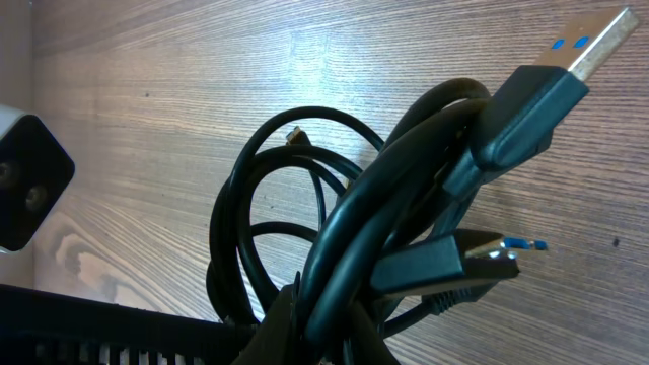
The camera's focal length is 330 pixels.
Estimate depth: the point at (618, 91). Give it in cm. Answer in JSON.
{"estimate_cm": 17.2}
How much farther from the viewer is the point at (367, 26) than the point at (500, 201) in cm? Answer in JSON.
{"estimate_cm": 4.2}
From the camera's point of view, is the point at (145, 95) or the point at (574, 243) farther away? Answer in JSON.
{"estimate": "point at (145, 95)"}
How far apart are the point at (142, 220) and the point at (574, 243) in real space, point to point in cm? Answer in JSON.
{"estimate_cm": 45.2}
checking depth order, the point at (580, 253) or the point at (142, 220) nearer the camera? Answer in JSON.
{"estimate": "point at (580, 253)"}
